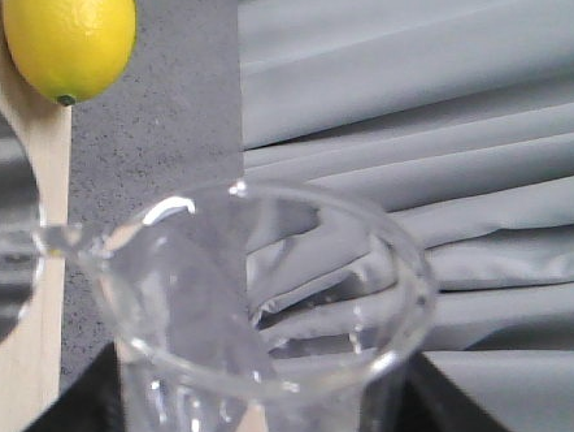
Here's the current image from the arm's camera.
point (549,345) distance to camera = 57.9 cm.
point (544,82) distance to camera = 65.5 cm.
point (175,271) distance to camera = 12.0 cm.
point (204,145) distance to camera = 60.8 cm.
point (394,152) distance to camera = 64.7 cm.
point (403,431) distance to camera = 10.0 cm.
